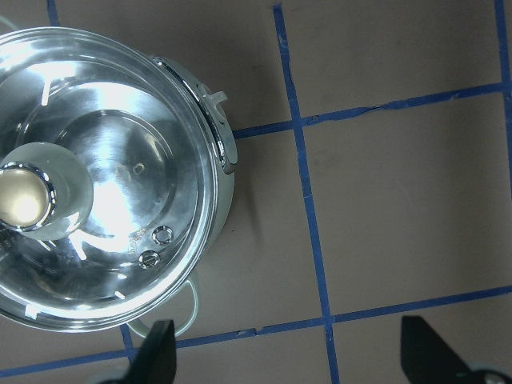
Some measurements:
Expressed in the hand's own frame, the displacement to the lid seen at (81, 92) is one hundred seventy-two millimetres to the left, one hundred twenty-seven millimetres up and one hundred ninety millimetres forward.
